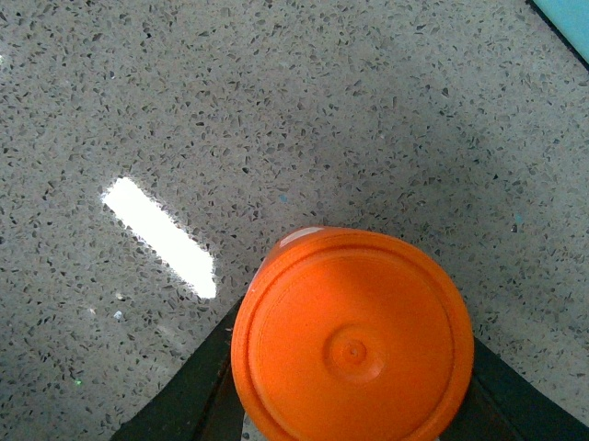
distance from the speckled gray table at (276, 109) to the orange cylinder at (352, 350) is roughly 4.0 inches
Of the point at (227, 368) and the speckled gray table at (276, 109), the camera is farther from the speckled gray table at (276, 109).
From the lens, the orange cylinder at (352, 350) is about 2.7 inches away.
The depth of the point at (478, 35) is 5.7 inches.
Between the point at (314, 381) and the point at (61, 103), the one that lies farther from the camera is the point at (61, 103).
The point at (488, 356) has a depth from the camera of 3.0 inches.
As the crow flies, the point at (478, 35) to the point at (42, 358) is 8.3 inches.
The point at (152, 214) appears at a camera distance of 5.5 inches.
